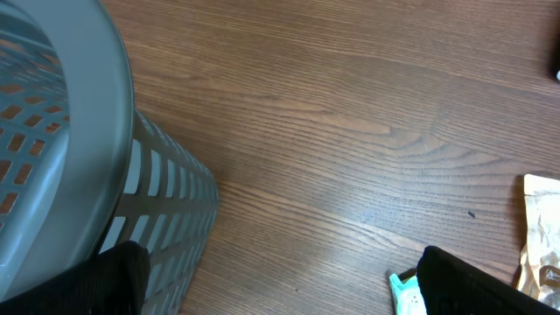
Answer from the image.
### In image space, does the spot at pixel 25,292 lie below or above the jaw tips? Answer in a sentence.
The spot at pixel 25,292 appears below the jaw tips in the photo.

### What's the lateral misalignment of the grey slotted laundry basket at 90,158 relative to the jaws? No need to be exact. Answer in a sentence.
The side offset from the fingertips to the grey slotted laundry basket at 90,158 works out to 6cm to the left.

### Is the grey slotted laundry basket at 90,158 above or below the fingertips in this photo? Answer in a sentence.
In the photo, the grey slotted laundry basket at 90,158 is above the fingertips.

